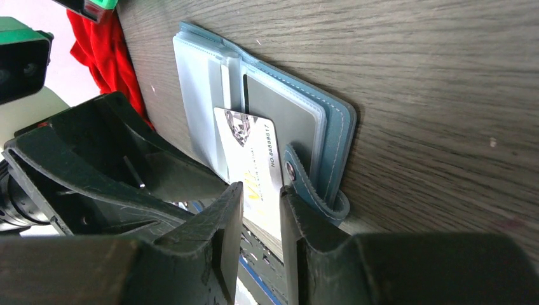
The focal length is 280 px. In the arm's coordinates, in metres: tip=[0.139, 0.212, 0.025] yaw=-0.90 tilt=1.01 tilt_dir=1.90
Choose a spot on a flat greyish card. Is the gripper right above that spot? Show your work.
Flat greyish card: at (279, 121)
Spot straight below the gripper: (274, 183)
Error right in the picture ~ 0.002 m
Error up in the picture ~ 0.040 m
Picture right, in the arm's axes = (cos(yaw), sin(yaw)) = (cos(-0.90), sin(-0.90)) = (0.622, -0.783)
Picture up, in the arm's axes = (-sin(yaw), cos(yaw)) = (0.783, 0.622)
Move = error right * picture right + error up * picture up = 0.002 * (0.622, -0.783) + 0.040 * (0.783, 0.622) = (0.033, 0.023) m
New position = tip + move = (0.139, 0.212) + (0.033, 0.023) = (0.172, 0.235) m
Distance to move = sqrt(0.033**2 + 0.023**2) = 0.040 m
Lined up (within 0.02 m)? 0.040 >= 0.02, so no
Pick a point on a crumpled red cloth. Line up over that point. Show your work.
Crumpled red cloth: at (105, 51)
Spot straight below the gripper: (274, 183)
Error right in the picture ~ -0.400 m
Error up in the picture ~ 0.002 m
Picture right, in the arm's axes = (cos(yaw), sin(yaw)) = (cos(-0.90), sin(-0.90)) = (0.622, -0.783)
Picture up, in the arm's axes = (-sin(yaw), cos(yaw)) = (0.783, 0.622)
Move = error right * picture right + error up * picture up = -0.400 * (0.622, -0.783) + 0.002 * (0.783, 0.622) = (-0.247, 0.314) m
New position = tip + move = (0.139, 0.212) + (-0.247, 0.314) = (-0.108, 0.526) m
Distance to move = sqrt((-0.247)**2 + 0.314**2) = 0.400 m
Lined up to begin with (within 0.02 m)? 0.400 >= 0.02, so no
